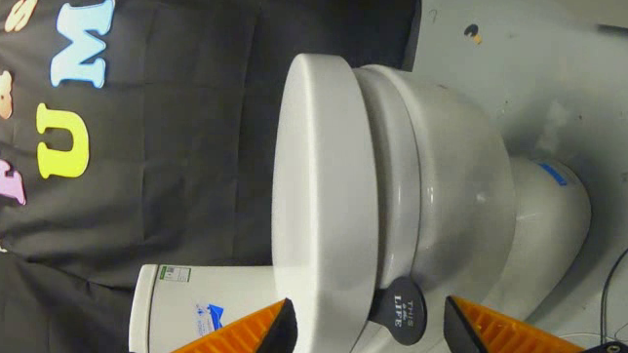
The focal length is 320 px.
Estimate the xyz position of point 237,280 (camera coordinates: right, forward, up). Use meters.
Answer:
(-0.141, 0.529, -0.207)

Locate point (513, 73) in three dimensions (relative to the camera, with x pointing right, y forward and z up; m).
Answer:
(0.394, 0.523, 0.243)

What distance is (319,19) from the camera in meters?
0.935

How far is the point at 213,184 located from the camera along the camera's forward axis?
3.572 feet

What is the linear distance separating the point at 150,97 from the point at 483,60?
995mm

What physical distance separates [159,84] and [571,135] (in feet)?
3.677

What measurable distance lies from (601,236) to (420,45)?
0.786 metres

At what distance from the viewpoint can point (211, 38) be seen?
2.985ft

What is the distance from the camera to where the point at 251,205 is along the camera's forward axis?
3.739ft

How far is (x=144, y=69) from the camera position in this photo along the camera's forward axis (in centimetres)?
91.2

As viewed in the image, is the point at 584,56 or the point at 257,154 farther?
the point at 257,154

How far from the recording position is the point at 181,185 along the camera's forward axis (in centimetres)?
107.2

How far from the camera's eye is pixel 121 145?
99.0 centimetres

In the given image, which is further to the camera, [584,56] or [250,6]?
[250,6]

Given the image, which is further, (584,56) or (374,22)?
(374,22)

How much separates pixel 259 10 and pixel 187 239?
37.63 inches

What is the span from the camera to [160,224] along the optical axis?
3.623 ft
